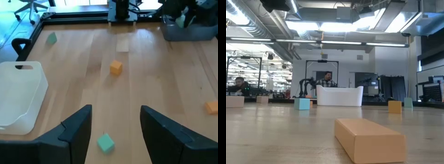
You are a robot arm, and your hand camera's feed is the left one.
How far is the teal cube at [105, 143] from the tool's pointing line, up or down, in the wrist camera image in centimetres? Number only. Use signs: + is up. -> -18.3
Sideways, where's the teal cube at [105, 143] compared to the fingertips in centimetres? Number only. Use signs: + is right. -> -0.5
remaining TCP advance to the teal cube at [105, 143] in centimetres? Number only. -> 18.0
